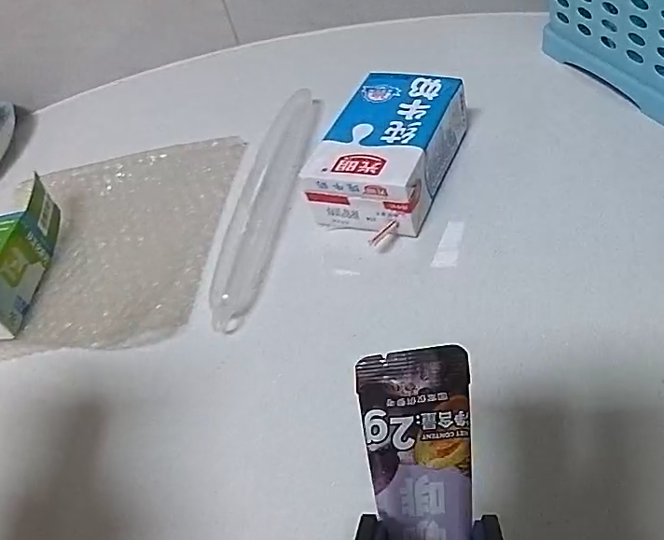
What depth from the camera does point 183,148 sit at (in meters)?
0.442

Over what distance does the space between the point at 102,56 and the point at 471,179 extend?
43.5cm

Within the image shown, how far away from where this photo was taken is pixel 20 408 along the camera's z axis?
12.98 inches

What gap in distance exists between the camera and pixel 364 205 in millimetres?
321

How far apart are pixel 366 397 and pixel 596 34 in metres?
0.367

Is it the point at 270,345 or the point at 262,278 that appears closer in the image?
the point at 270,345

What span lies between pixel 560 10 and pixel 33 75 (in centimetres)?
54.3

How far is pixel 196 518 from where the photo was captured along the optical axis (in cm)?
25.3

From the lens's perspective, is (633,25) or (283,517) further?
(633,25)

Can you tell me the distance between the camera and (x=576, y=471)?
222 millimetres

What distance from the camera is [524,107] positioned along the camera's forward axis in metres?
0.391

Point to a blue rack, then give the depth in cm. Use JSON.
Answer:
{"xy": [644, 30], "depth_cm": 32.6}

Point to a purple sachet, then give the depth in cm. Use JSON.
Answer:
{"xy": [421, 459], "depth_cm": 12.4}

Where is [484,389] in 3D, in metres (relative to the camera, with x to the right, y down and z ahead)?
(0.071, 0.055, 0.259)

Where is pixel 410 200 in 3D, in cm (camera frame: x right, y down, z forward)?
(4.2, -3.8, 31.0)

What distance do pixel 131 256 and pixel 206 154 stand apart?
0.100 meters

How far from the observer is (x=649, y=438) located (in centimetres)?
22.2

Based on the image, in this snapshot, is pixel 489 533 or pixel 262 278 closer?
pixel 489 533

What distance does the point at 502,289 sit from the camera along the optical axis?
0.961 ft
